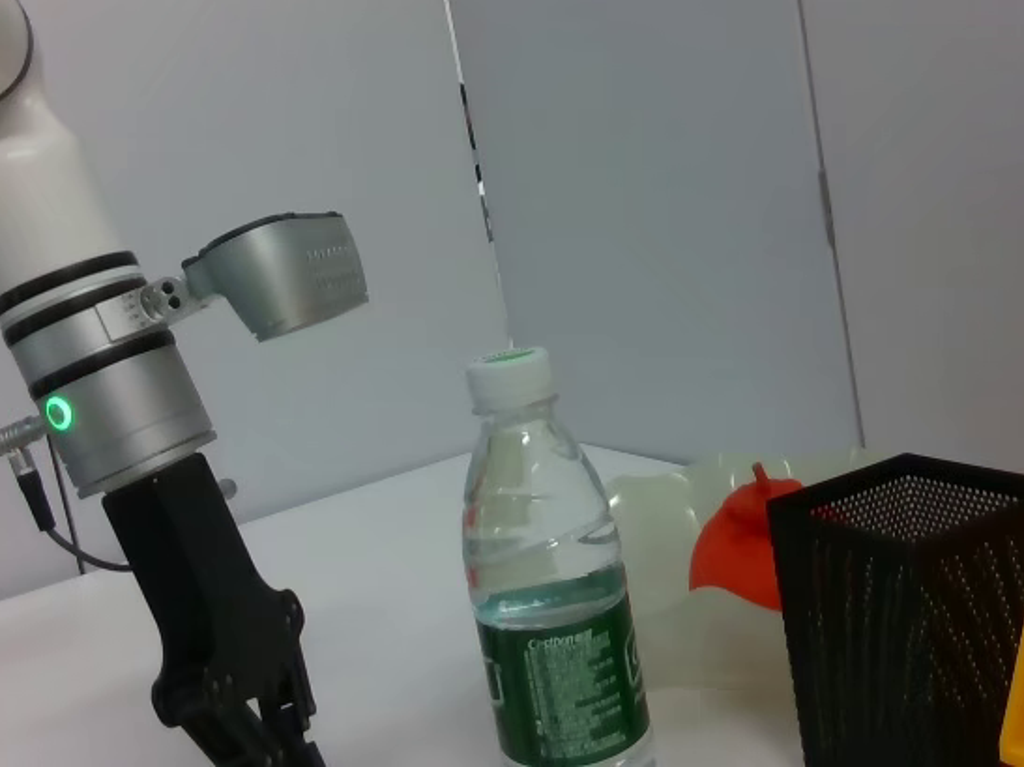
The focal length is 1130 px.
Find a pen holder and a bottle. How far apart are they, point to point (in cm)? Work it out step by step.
Pen holder: pixel (906, 618), depth ~ 36.3 cm
Bottle: pixel (551, 599), depth ~ 41.1 cm
Offset in the image plane ~ 11.1 cm
Depth offset = 41.1 - 36.3 = 4.8 cm
Total distance = sqrt(offset in the image plane**2 + depth offset**2) = sqrt(11.1**2 + 4.8**2) = 12.1 cm
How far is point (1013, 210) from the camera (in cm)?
58.1
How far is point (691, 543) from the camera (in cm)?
63.0
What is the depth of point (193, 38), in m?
0.909
